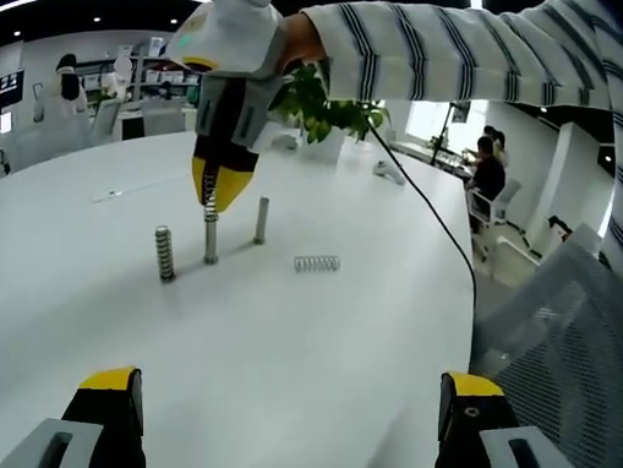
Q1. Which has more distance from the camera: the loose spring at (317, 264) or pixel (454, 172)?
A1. pixel (454, 172)

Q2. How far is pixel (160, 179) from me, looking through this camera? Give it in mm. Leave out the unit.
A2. 462

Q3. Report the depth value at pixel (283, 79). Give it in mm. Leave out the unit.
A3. 177

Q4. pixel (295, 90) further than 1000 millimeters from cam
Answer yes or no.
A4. No

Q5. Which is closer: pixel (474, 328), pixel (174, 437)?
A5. pixel (174, 437)

